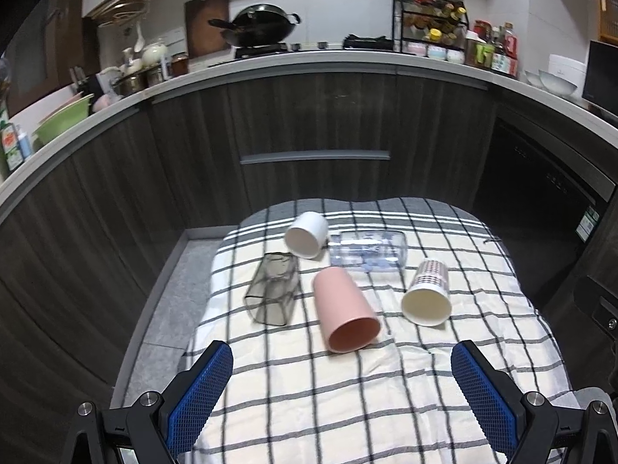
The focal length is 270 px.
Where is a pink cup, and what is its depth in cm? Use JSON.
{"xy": [341, 298], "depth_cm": 33.7}
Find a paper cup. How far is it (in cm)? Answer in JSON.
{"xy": [426, 304], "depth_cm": 36.0}
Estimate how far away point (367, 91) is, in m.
0.785
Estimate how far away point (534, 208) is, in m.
0.658
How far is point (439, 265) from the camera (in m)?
0.395
